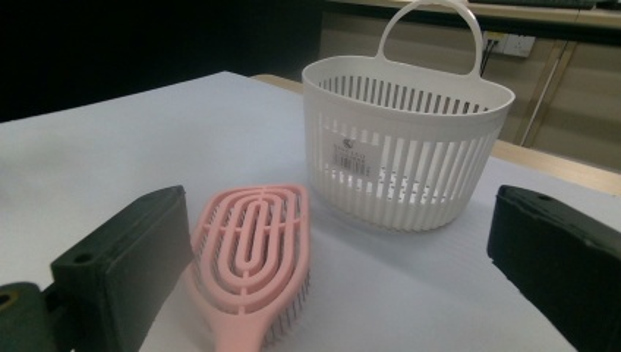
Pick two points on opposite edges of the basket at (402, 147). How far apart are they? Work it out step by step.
Physical size ≈ 16.8 cm
Opposite edges: (365, 55), (461, 212)
Size in pixels = √((461 - 365)² + (212 - 55)²) = 184 px
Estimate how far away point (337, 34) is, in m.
1.656
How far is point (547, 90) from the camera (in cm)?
118.9
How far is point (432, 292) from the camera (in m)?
0.202
